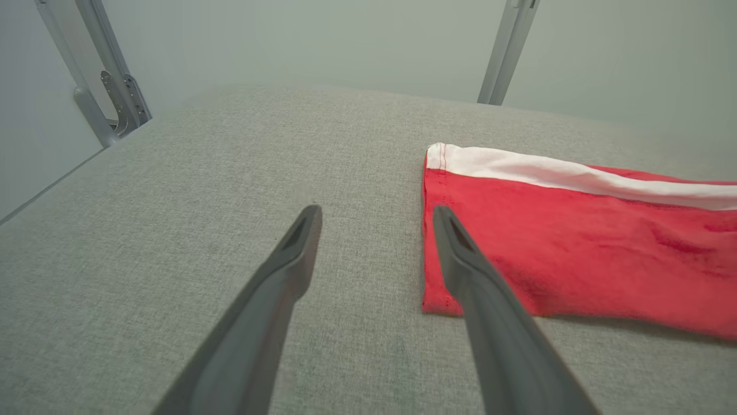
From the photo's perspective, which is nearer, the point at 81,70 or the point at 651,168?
the point at 651,168

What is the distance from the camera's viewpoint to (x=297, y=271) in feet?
0.256

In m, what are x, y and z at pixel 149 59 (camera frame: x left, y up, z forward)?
(0.609, 0.373, 0.740)

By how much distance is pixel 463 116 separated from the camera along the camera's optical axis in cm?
35.8

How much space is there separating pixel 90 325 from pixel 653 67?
1.009 m

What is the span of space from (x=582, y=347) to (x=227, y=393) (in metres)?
0.185

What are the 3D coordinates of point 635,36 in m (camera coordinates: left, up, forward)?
(-0.579, 0.350, 0.586)

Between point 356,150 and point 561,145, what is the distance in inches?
8.98

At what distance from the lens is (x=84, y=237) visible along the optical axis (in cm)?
19.1

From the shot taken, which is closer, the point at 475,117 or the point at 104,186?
the point at 104,186

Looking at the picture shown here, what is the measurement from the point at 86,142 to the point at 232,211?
827mm

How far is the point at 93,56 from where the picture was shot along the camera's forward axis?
682mm

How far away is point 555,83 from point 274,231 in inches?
30.15

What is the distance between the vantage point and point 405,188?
0.239 meters

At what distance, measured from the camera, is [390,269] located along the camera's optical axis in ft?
0.598

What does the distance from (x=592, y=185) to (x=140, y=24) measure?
0.993 meters

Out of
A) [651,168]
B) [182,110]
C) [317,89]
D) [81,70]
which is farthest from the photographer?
[81,70]

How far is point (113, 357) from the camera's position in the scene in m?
0.138

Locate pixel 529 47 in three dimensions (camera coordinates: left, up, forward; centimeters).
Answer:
(-36.2, 34.0, 63.5)

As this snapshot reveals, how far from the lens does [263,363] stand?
6.1cm

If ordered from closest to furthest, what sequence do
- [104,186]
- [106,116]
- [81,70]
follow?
[104,186]
[81,70]
[106,116]

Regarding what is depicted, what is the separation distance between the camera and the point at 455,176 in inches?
9.38

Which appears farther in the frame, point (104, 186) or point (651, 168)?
point (651, 168)
